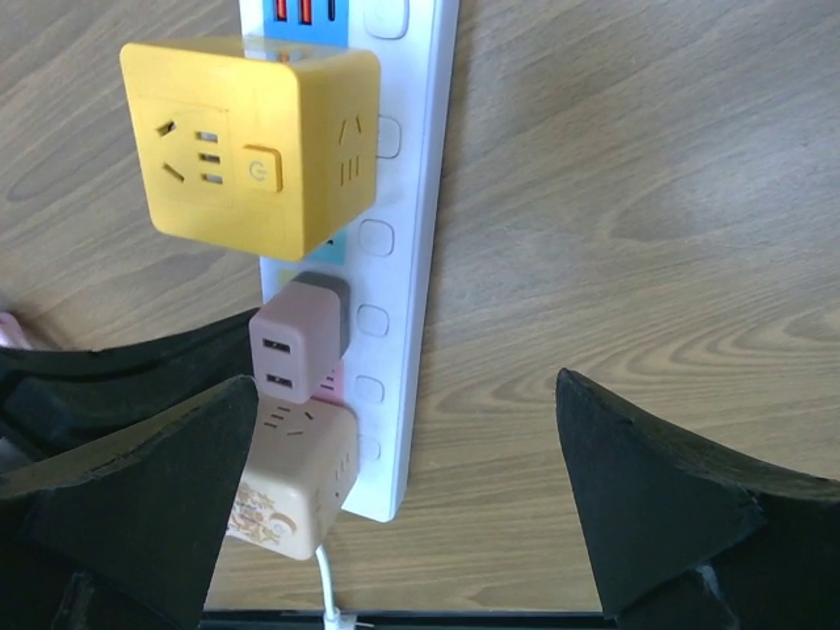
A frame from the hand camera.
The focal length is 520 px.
Taking image rows numbered from the top, is the row of the yellow cube seen at 255,130 minus the row of the plug seen at 302,469 negative or positive? negative
Reading the picture as a north-up map, is the yellow cube seen at 255,130 further south than the plug seen at 302,469? no
If the plug seen at 302,469 and the yellow cube seen at 255,130 swapped places, would the plug seen at 302,469 look smaller to the camera afterward? no
Hit the yellow cube seen at 255,130 sideways toward the nearest side edge of the frame. Which way is that, left or right? left
